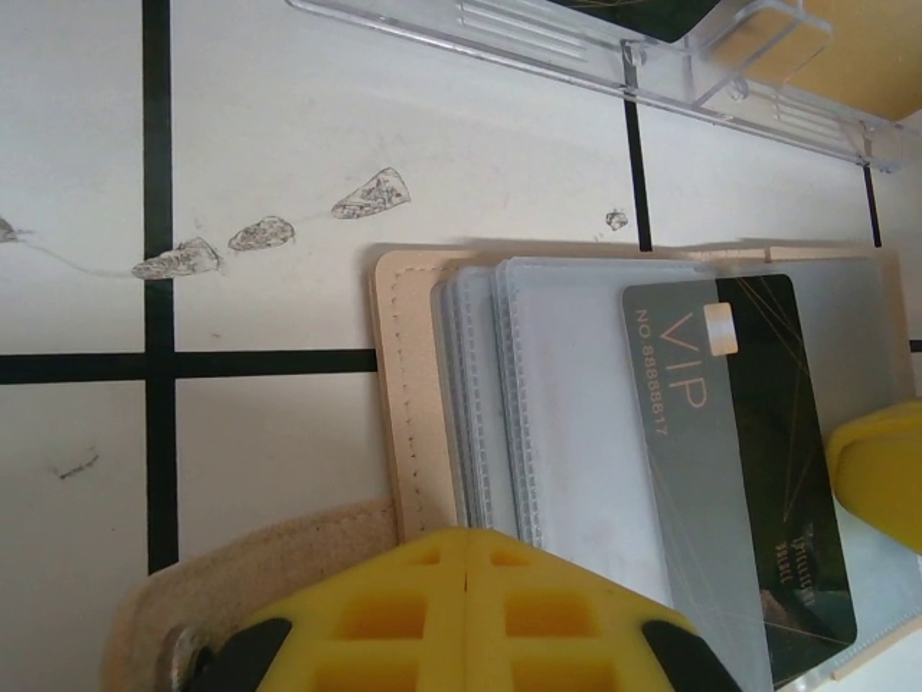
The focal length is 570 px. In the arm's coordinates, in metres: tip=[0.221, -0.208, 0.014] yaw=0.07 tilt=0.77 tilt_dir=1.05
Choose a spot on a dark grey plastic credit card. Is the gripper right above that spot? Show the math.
Dark grey plastic credit card: at (749, 477)
Where the gripper would land: (447, 550)
Offset right in the picture: about 0.066 m
Offset up in the picture: about 0.010 m
Picture right, in the arm's axes = (cos(yaw), sin(yaw)) = (cos(0.07), sin(0.07)) = (0.998, 0.070)
Picture up, in the arm's axes = (-sin(yaw), cos(yaw)) = (-0.070, 0.998)
Move = offset right * picture right + offset up * picture up = 0.066 * (0.998, 0.070) + 0.010 * (-0.070, 0.998) = (0.065, 0.015) m
New position = tip + move = (0.221, -0.208) + (0.065, 0.015) = (0.286, -0.193) m
Distance to move = sqrt(0.065^2 + 0.015^2) = 0.067 m
Lined up (within 0.02 m)? 0.067 >= 0.02, so no
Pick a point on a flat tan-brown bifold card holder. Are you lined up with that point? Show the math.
Flat tan-brown bifold card holder: at (411, 434)
Where the gripper would land: (447, 550)
Offset right in the picture: about -0.009 m
Offset up in the picture: about 0.020 m
Picture right, in the arm's axes = (cos(yaw), sin(yaw)) = (cos(0.07), sin(0.07)) = (0.998, 0.070)
Picture up, in the arm's axes = (-sin(yaw), cos(yaw)) = (-0.070, 0.998)
Move = offset right * picture right + offset up * picture up = -0.009 * (0.998, 0.070) + 0.020 * (-0.070, 0.998) = (-0.010, 0.019) m
New position = tip + move = (0.221, -0.208) + (-0.010, 0.019) = (0.211, -0.189) m
Distance to move = sqrt((-0.010)^2 + 0.019^2) = 0.021 m
Lined up (within 0.02 m)? 0.021 >= 0.02, so no
